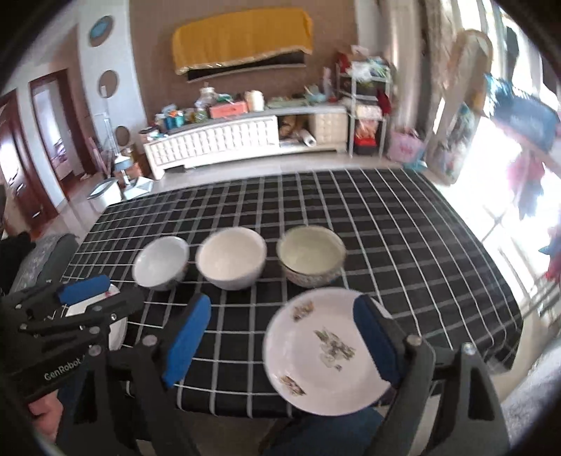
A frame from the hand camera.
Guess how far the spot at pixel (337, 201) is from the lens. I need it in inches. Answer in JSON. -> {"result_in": 20}
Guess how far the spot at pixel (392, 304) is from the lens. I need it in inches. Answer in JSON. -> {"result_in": 12}
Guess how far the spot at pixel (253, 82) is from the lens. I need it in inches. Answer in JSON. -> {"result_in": 59}
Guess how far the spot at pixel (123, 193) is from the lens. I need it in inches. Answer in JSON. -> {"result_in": 57}
